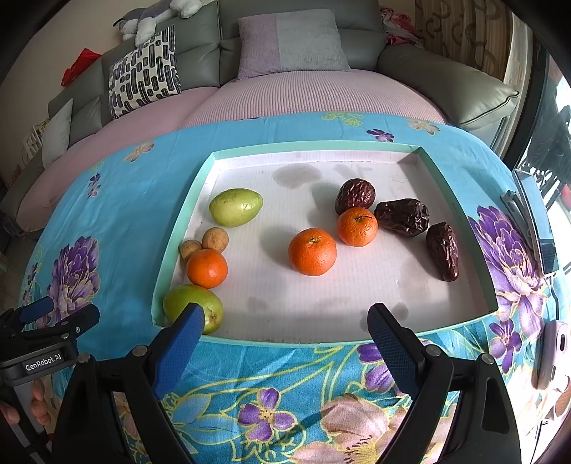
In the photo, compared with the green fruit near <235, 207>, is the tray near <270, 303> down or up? down
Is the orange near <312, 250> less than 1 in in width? No
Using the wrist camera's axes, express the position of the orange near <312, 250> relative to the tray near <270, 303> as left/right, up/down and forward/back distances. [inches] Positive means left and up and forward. (-1.3, 1.7, -0.5)
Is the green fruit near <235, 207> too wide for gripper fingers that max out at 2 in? No
